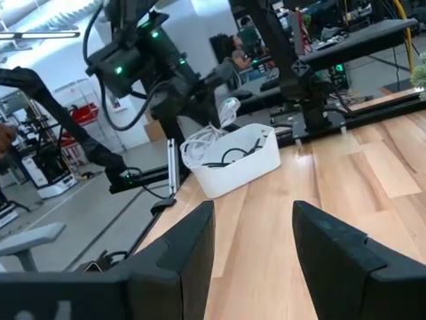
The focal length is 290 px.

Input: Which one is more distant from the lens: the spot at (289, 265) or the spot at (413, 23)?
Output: the spot at (413, 23)
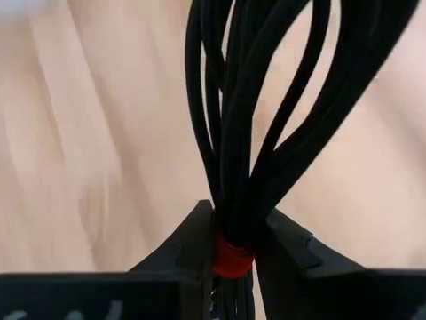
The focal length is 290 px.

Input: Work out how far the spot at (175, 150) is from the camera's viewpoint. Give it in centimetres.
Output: 26.4cm
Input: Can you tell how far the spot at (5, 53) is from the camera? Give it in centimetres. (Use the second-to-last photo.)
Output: 456.0cm
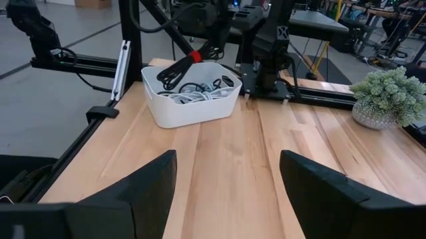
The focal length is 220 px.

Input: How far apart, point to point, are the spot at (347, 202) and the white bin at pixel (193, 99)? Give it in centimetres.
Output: 39.3cm
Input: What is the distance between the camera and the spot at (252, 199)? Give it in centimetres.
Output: 33.2cm
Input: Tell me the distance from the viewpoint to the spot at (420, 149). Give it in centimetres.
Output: 49.0cm
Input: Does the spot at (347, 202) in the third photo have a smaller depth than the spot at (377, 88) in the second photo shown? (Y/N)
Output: Y
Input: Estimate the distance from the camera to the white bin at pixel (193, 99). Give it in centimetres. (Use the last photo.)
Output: 44.2cm
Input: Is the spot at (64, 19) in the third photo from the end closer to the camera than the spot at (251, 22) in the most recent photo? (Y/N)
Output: N
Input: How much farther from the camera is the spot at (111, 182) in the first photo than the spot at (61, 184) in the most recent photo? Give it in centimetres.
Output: 59.7cm
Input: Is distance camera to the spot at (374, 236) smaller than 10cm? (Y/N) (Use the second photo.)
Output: N
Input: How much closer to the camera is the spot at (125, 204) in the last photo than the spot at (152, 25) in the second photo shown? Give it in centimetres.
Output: 25.2cm
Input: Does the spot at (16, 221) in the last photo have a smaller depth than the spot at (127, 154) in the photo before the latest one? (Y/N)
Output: Y
